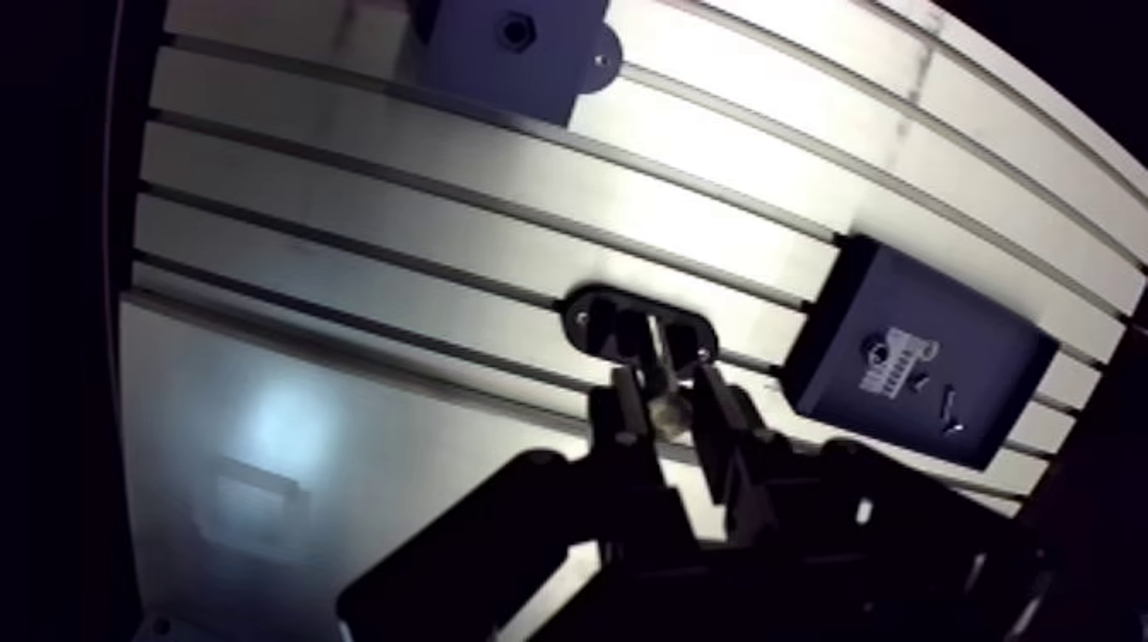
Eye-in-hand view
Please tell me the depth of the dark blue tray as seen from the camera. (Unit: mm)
421
